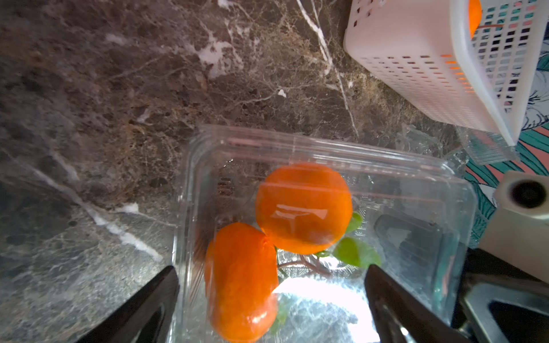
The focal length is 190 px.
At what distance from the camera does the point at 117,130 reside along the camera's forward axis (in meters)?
0.115

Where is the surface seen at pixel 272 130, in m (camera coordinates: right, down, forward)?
(0.002, -0.030, 0.174)

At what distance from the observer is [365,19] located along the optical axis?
173 mm

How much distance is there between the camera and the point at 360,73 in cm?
23.1

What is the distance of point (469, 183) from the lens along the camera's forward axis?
581 mm

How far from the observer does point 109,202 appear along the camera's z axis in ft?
0.386

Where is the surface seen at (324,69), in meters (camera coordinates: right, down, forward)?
(0.057, -0.094, 0.199)

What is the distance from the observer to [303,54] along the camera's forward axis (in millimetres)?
181

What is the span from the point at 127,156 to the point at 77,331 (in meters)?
0.105

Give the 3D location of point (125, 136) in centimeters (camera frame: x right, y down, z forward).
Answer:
(-8.8, -1.7, 11.8)

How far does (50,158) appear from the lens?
0.333 feet

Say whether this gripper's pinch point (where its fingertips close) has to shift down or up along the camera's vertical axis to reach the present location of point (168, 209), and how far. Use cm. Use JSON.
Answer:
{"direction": "up", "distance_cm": 2.2}

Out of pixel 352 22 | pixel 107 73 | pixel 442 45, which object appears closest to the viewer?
pixel 107 73

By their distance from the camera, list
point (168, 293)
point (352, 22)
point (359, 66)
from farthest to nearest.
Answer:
point (359, 66), point (352, 22), point (168, 293)

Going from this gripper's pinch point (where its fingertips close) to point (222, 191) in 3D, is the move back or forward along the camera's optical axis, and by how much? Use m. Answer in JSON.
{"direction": "forward", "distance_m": 0.061}

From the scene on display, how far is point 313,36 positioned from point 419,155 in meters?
0.306

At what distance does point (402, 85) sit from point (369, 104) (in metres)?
0.039

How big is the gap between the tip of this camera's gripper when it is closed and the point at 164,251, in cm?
8.7

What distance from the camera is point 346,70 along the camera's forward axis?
0.217 metres

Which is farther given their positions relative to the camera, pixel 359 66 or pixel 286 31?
pixel 359 66

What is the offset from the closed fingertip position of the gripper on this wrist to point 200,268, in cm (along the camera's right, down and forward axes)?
(-5.6, 2.7, 6.0)

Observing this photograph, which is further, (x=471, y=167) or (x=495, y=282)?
(x=471, y=167)

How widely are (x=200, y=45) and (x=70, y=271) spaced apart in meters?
0.153

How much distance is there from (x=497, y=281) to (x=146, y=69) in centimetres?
24.1

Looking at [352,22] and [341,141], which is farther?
[341,141]

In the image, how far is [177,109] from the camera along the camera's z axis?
0.429 feet
